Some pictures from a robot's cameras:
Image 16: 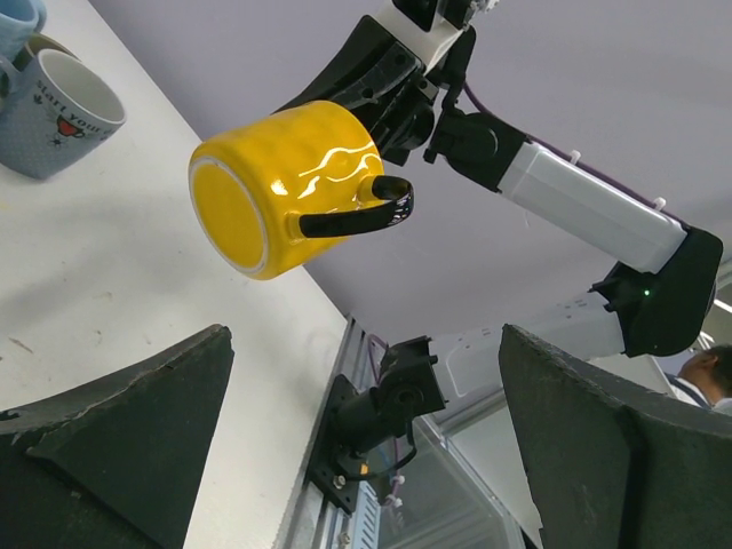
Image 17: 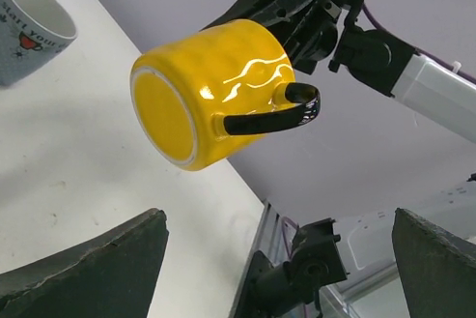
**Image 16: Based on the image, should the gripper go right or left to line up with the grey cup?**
Left

